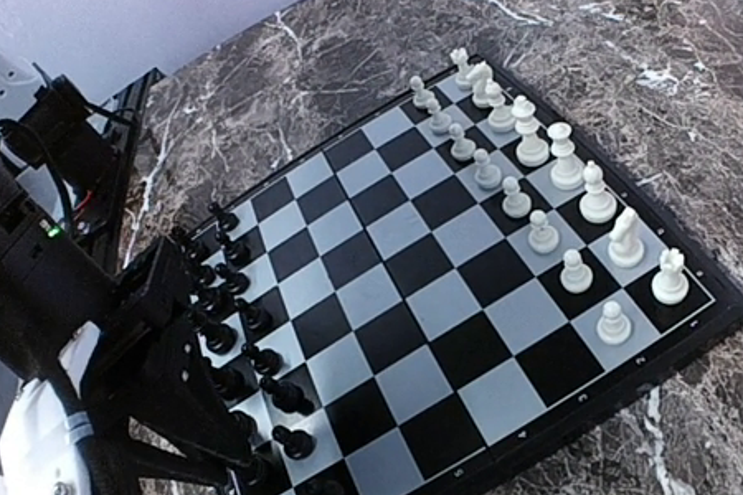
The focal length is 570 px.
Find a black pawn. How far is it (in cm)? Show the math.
Pixel: (296, 443)
Edge pixels: (279, 426), (308, 455)
Size in the image = √((308 - 279)² + (455 - 426)²) = 41 px
True size ≈ 2.1 cm
Depth = focal length · true size / size in the image = 570 · 2.1 / 41 = 29.2 cm
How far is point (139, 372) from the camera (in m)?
0.183
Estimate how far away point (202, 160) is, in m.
0.472
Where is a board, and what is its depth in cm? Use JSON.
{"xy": [451, 365], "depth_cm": 27.6}
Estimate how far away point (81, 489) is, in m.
0.131
